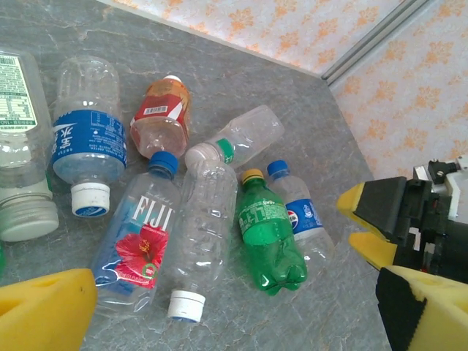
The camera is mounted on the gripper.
Which should a helper touch first if told to work through the objects from left to right in this photo, the green-printed label at (17, 109) or the yellow cap at (252, 175)?

The green-printed label

Reading the photo row by row from the top, which of the white cap at (186, 306) or the green-printed label at (17, 109) would you reach first?

The green-printed label

If depth is the z coordinate along the optical axis, pointing away from the lens, is the depth of the yellow cap at (252, 175) higher than that of the blue label at (88, 140)?

Yes

To slide the green-printed label at (17, 109) away from the blue label at (88, 140), which way do I push it, left or right, from the camera's view?

Left

Reading this image like a line of Arabic text, which would you reach first, the blue label at (88, 140) or the yellow cap at (252, 175)?

The yellow cap

Which side of the red label at (161, 114) do I nudge, left or right, so it ends up closer to the middle of the image?

Left

